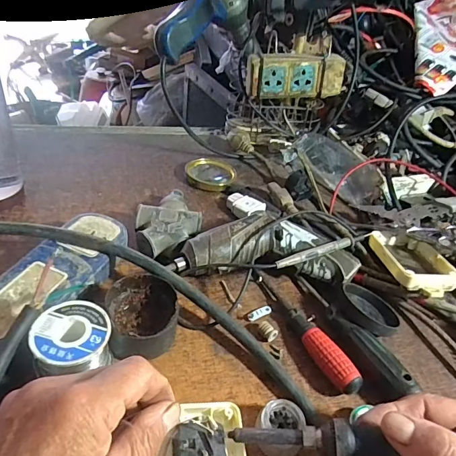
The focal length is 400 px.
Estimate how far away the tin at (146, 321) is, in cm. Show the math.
Edges: (147, 273), (147, 359)
Real span parallel to the image plane ≈ 7.1 cm
Span in pixels = 359 − 273 = 86 px
Depth = focal length × real span / span in pixels = 400 × 7.1 / 86 = 33.0 cm
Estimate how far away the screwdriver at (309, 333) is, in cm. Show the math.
Edges: (256, 271), (357, 392)
Real span parallel to the image plane ≈ 14.1 cm
Span in pixels = √((357 − 256)² + (392 − 271)²) = 158 px
Depth = focal length × real span / span in pixels = 400 × 14.1 / 158 = 35.7 cm
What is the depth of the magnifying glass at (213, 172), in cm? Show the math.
Edges: (185, 174), (236, 174)
Real span parallel to the image plane ≈ 6.8 cm
Span in pixels = 236 − 185 = 51 px
Depth = focal length × real span / span in pixels = 400 × 6.8 / 51 = 53.3 cm
